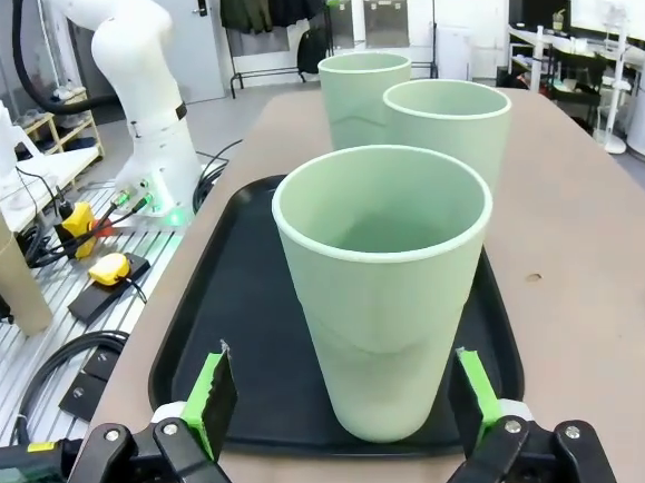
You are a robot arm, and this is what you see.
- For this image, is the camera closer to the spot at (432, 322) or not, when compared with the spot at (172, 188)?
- yes
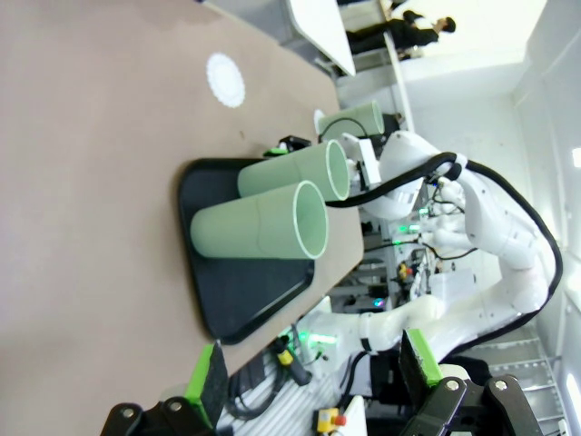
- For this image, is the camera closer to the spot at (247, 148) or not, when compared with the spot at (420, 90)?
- yes
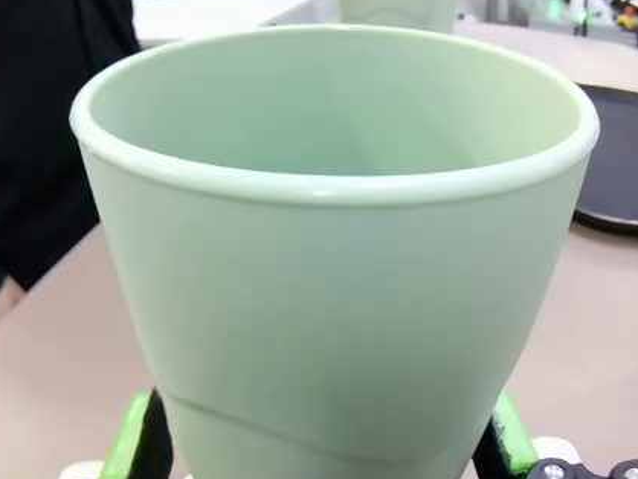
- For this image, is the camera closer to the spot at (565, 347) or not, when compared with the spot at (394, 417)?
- no
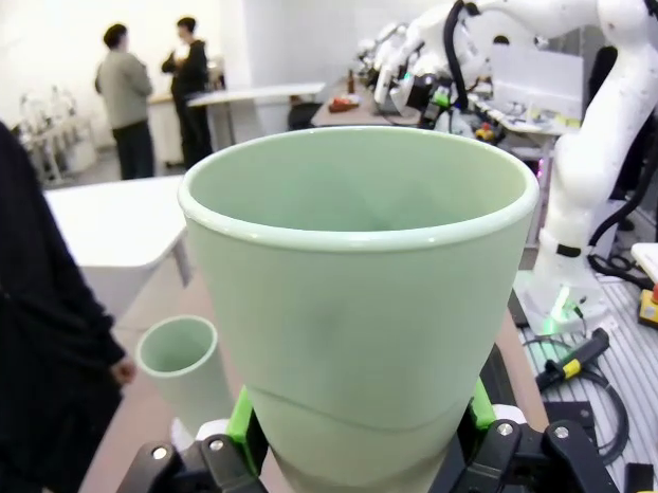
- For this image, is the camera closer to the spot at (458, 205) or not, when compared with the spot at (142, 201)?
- yes
